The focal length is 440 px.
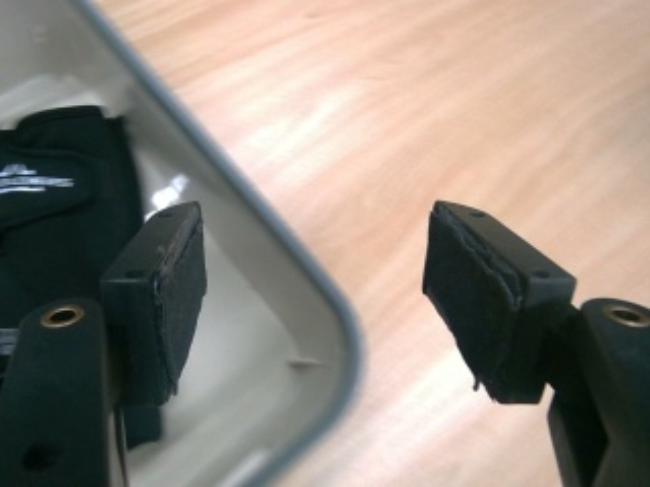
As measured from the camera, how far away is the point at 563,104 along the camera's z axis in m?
0.351

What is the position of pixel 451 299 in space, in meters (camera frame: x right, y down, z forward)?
(0.027, 0.012, 0.098)

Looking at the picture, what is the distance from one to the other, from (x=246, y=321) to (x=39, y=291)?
11.3 cm

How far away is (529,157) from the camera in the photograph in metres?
0.329

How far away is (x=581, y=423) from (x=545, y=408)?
23.6 cm

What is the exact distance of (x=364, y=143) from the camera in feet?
0.996

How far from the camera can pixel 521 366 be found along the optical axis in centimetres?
8.1

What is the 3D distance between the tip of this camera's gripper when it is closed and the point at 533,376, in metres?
0.052

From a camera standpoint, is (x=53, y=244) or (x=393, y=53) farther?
(x=393, y=53)

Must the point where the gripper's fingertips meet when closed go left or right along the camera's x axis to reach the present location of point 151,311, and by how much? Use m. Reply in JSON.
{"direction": "left", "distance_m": 0.029}

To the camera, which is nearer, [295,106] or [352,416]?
[352,416]

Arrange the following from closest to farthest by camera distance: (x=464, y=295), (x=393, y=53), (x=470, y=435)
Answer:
(x=464, y=295) → (x=470, y=435) → (x=393, y=53)

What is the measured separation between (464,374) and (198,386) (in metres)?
0.156

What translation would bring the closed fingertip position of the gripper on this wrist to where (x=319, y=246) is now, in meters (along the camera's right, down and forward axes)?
(-0.004, 0.000, 0.163)

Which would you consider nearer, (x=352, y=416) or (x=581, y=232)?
(x=352, y=416)

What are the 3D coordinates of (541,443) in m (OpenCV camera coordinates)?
(0.126, 0.118, 0.270)

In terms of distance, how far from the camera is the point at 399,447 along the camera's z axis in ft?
0.823

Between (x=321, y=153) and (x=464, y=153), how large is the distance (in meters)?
0.102

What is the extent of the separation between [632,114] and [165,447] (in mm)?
407

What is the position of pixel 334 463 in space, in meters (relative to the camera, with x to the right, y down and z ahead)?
(0.005, 0.120, 0.240)

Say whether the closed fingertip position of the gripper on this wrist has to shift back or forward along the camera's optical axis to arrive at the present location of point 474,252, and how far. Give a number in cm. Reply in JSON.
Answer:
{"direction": "back", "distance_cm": 2.2}

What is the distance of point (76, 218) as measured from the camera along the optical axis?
0.237 m

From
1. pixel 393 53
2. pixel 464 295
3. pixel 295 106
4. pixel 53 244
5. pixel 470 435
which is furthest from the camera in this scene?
pixel 393 53

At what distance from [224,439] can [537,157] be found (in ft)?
0.929

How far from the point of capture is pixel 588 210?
32.7 cm

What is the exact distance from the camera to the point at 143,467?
217mm

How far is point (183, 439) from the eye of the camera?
0.226m
